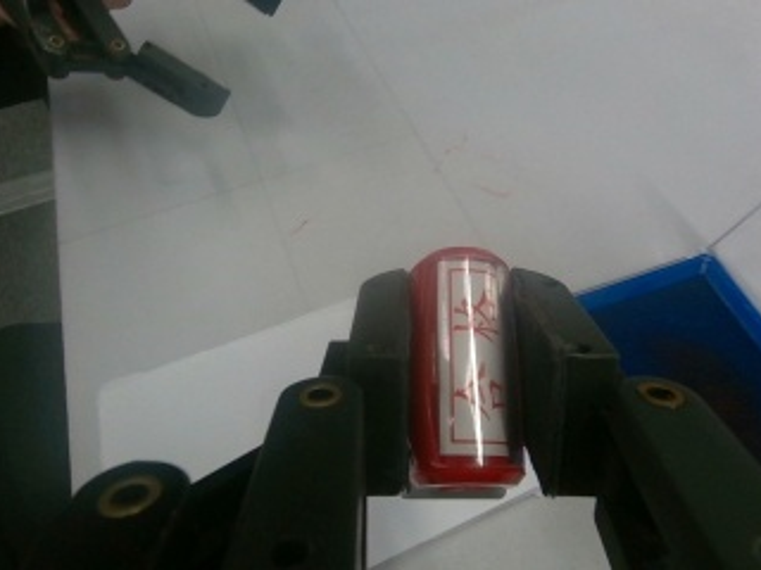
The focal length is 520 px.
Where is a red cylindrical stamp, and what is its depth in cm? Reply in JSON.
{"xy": [464, 426], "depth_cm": 8.2}
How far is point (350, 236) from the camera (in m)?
0.261
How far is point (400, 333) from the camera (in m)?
0.082
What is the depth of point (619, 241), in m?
0.257
